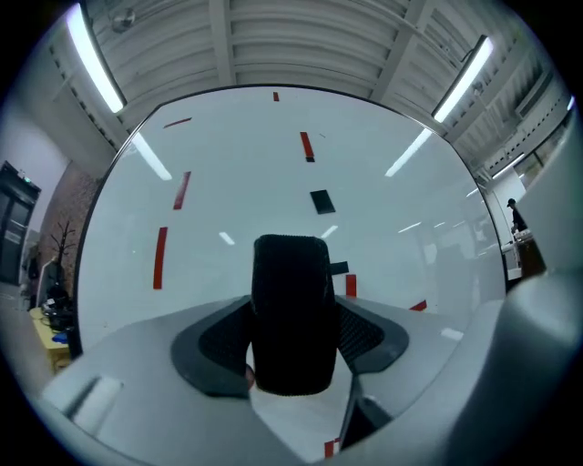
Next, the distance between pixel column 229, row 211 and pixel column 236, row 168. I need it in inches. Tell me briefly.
Estimated: 2.2 in.
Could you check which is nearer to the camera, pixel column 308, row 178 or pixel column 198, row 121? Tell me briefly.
Going with pixel column 308, row 178.
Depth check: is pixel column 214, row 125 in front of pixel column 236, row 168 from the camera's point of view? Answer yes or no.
no
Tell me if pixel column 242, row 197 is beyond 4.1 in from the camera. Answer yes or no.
yes
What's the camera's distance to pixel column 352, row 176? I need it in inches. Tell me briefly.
Roughly 6.3 in.
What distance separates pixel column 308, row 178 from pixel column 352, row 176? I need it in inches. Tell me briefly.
Approximately 2.4 in.
